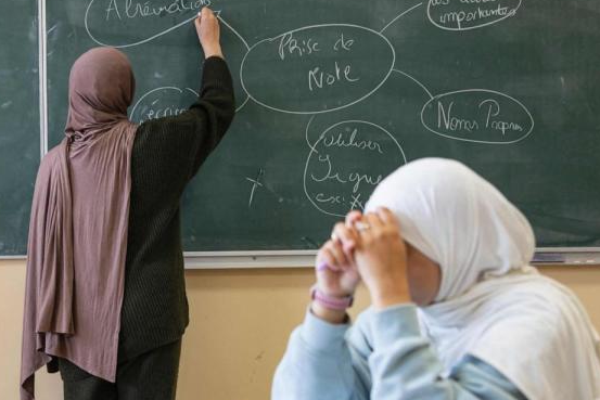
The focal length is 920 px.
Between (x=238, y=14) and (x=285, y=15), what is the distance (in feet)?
0.60

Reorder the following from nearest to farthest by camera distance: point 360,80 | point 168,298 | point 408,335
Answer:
point 408,335 → point 168,298 → point 360,80

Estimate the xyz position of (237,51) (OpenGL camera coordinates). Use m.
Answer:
(-0.24, 0.57, -3.53)

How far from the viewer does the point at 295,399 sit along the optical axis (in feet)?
5.80

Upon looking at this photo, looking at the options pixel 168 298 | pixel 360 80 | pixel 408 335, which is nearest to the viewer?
pixel 408 335

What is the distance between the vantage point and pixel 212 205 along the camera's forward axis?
3.51 metres

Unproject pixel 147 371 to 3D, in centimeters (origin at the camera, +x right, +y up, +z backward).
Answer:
(-51, -57, -302)

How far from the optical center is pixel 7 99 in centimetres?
339

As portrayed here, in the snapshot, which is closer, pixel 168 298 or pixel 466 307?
pixel 466 307

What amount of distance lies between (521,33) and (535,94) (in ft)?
0.82

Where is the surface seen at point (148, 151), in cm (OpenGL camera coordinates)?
(-50, 16, -302)

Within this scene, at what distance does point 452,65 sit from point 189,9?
105 centimetres

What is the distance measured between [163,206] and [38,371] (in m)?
0.90

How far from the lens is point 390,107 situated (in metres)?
3.63

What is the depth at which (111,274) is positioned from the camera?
2983mm

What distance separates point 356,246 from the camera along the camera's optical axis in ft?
5.62

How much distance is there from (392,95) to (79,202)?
131 cm

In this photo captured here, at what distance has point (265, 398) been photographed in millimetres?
3574

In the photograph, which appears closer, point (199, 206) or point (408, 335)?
point (408, 335)

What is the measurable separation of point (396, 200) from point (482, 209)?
0.16 m

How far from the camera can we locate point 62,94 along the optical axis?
3409 millimetres

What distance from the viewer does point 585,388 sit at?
1.62 m
